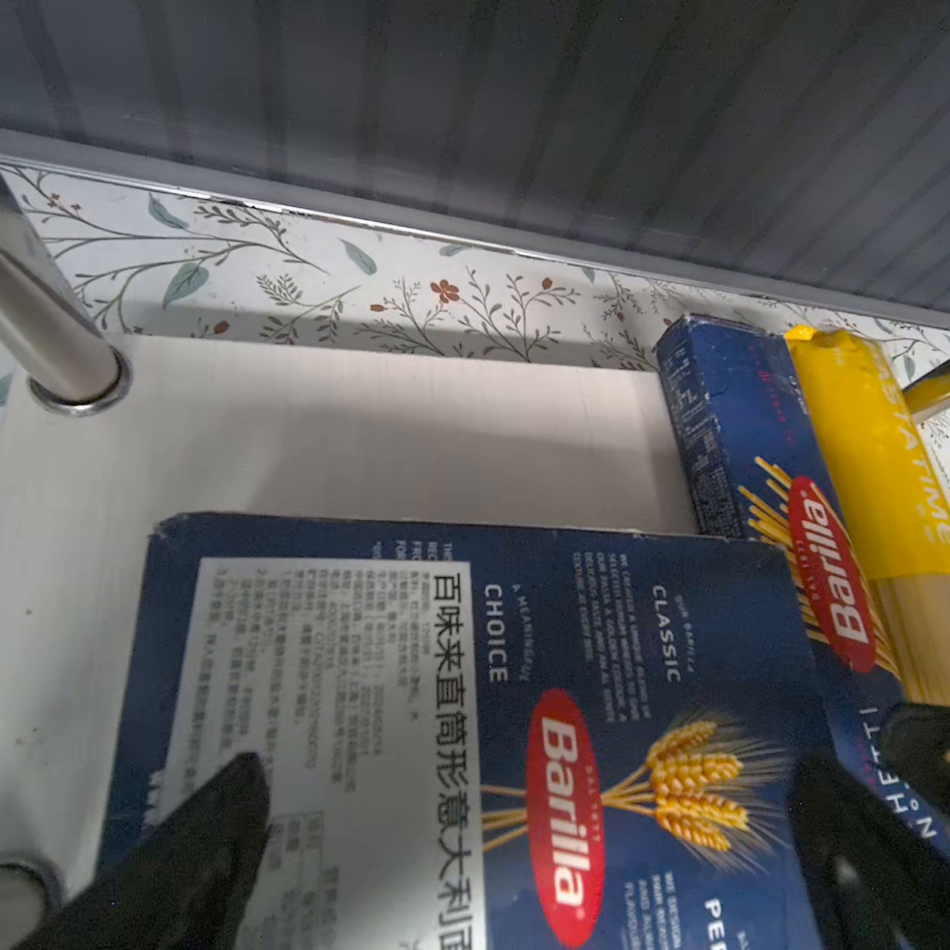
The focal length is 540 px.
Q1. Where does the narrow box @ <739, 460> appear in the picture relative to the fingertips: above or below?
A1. In the picture, the narrow box @ <739, 460> is above the fingertips.

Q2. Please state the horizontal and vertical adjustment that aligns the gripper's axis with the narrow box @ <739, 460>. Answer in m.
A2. The gripper should go 0.103 meters right and 0.020 meters down.

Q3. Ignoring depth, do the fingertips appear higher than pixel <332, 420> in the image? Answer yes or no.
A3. No.

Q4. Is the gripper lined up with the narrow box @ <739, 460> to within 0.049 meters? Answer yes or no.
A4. no

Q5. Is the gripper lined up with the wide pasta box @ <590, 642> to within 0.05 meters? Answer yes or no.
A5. yes

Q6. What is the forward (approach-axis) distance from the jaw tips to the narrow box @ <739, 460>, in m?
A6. Something like 0.167 meters.

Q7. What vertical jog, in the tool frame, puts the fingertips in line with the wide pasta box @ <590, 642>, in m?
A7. Move the gripper 0.021 meters down.

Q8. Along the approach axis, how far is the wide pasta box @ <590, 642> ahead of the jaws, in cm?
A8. Looks like 5.5 centimeters.

